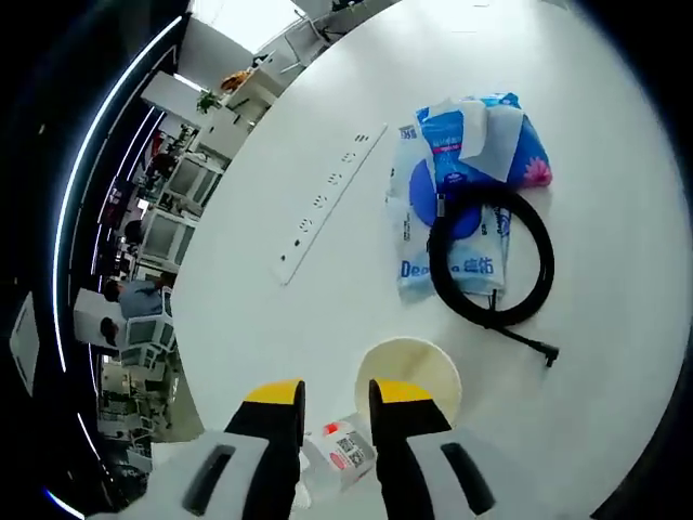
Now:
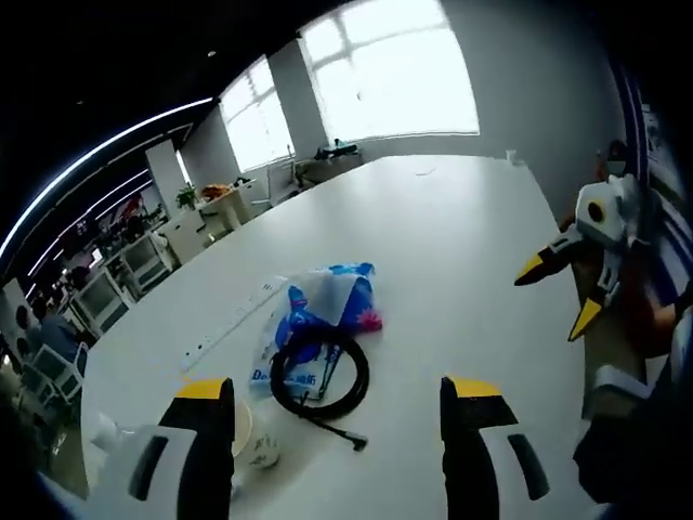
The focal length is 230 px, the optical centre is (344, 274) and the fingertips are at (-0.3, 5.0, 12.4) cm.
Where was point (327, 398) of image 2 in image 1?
[511, 292]
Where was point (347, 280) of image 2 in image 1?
[505, 113]
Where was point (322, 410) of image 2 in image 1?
[511, 312]
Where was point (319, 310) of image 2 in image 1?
[480, 160]
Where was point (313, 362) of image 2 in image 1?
[480, 237]
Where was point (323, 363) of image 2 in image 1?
[496, 238]
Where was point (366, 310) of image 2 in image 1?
[535, 159]
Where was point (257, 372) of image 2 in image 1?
[405, 264]
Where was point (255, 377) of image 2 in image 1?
[404, 273]
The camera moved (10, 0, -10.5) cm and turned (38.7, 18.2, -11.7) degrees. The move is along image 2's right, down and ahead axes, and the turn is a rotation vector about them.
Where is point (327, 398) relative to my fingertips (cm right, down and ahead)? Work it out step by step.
In image 1: (511, 292)
Lens distortion: too large to triangulate
Depth by eye ≈ 25.2 cm
Right of the camera ≈ -2.0 cm
Down from the camera ≈ 15.2 cm
Offset = (right, down, depth) - fingertips = (-2.0, 15.2, 25.2) - (-0.3, 5.0, 12.4) = (-1.7, 10.2, 12.8) cm
Between the fingers? no
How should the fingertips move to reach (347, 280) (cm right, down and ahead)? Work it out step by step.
In image 1: (505, 113)
Lens distortion: too large to triangulate
Depth by eye ≈ 31.5 cm
Right of the camera = (x - centre x) · depth / focal length = (347 - 344) · 31.5 / 230 = 0.4 cm
Down from the camera = (y - centre y) · depth / focal length = (280 - 274) · 31.5 / 230 = 0.8 cm
Offset = (right, down, depth) - fingertips = (0.4, 0.8, 31.5) - (-0.3, 5.0, 12.4) = (0.7, -4.2, 19.1) cm
Between the fingers? no
